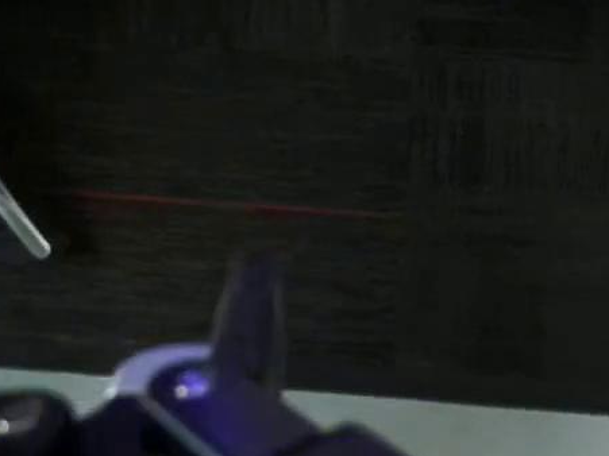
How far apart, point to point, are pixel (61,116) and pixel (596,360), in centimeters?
82.2 centimeters.
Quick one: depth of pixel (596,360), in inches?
54.3 inches.
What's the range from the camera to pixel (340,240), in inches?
54.5 inches.
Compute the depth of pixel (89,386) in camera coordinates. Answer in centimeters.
142.9 centimeters.
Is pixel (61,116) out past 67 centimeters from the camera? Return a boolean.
True
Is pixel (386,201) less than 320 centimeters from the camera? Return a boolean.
True
